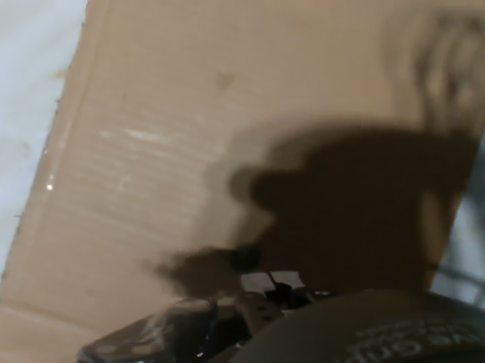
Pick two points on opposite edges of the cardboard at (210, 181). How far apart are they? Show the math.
Actual size ~ 30.1 cm
Edges: (35, 181), (465, 181)
Size in pixels = 465 - 35 = 430 px
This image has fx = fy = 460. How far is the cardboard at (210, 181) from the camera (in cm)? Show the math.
Depth = focal length * actual size / size in pixels = 460 * 30.1 / 430 = 32.2 cm
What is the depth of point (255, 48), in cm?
31.8
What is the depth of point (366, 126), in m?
0.321
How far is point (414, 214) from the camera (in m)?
0.324
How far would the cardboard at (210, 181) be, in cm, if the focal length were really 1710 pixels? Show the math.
Depth = focal length * actual size / size in pixels = 1710 * 30.1 / 430 = 119.7 cm
